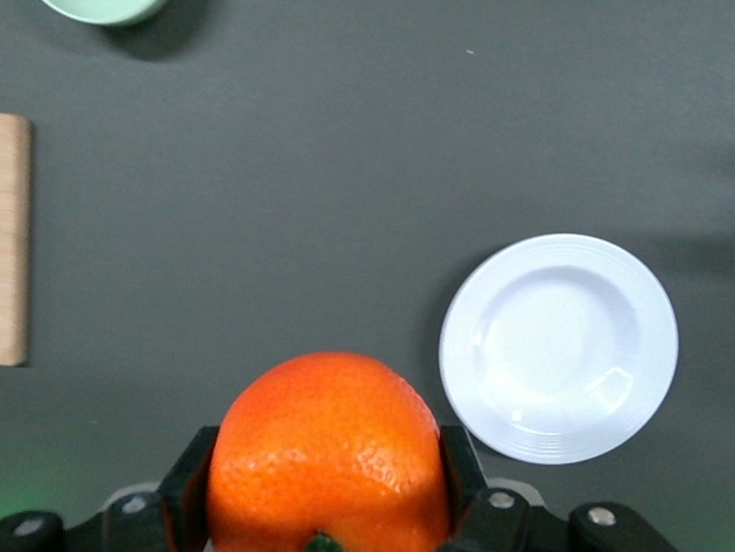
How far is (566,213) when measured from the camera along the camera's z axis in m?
0.509

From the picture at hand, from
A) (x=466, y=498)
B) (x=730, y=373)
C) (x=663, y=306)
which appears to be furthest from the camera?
(x=730, y=373)

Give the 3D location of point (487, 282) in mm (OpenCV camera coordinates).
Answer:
(109, 5, 485)

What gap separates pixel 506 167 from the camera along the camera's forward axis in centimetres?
50.3

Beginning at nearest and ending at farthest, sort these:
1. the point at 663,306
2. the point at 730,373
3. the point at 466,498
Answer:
the point at 466,498
the point at 663,306
the point at 730,373

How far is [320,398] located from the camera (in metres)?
0.143

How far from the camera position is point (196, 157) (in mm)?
500

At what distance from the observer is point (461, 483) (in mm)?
125

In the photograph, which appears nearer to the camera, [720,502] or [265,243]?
[265,243]

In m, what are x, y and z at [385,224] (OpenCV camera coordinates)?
(0.018, -0.049, 0.510)

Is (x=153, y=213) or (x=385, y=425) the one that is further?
(x=153, y=213)

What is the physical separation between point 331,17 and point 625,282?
0.366 meters

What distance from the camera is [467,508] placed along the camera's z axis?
0.387ft

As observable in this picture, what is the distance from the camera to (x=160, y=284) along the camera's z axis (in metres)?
0.516

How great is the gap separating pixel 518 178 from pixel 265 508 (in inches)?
17.22

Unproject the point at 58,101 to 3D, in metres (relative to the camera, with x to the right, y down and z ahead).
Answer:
(-0.291, -0.164, 0.493)

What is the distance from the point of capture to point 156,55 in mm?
487

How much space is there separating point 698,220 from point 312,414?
50.8 cm

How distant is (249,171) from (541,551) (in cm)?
45.2

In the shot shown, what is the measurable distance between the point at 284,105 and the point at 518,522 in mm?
454

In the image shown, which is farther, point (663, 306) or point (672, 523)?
point (672, 523)

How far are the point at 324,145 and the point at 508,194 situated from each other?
0.597 ft

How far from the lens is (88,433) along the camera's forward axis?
1.756 ft
